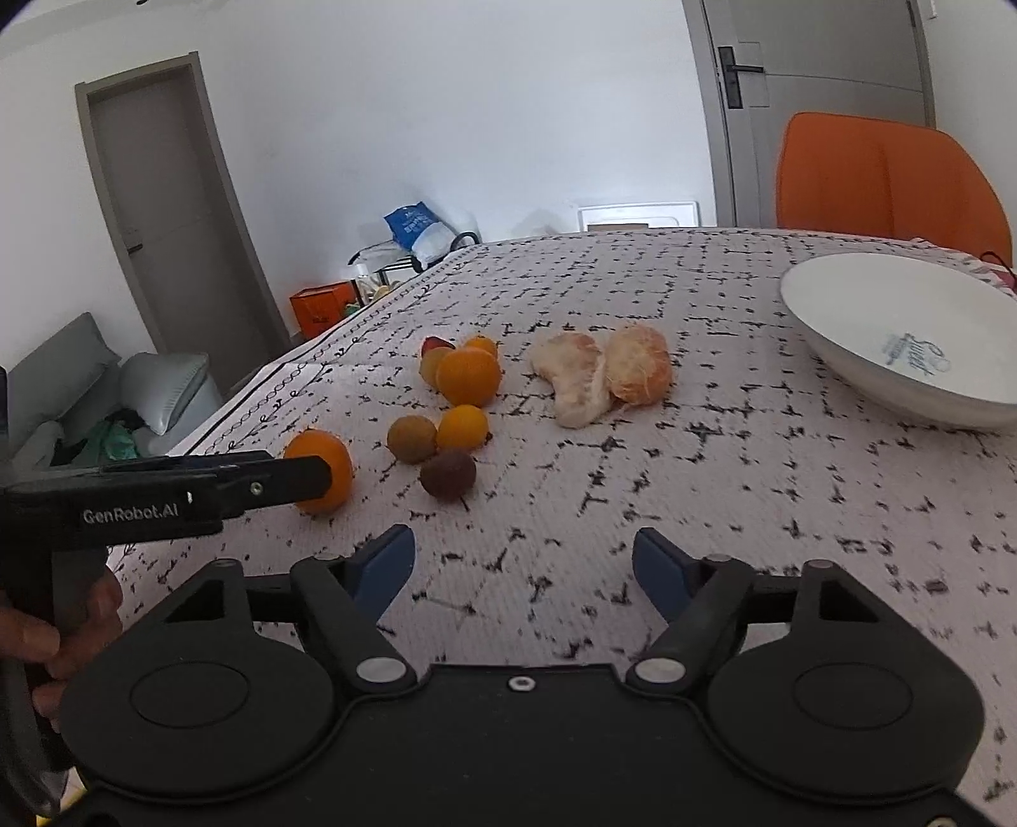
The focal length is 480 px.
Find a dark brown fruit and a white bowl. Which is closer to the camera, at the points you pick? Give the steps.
Dark brown fruit: pixel (447, 473), depth ≈ 21.1 cm
White bowl: pixel (903, 331), depth ≈ 24.1 cm
Depths: 21.1 < 24.1
Closer to the camera: dark brown fruit
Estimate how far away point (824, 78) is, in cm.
102.7
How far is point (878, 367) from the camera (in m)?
0.17
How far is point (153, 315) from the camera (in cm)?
186.0
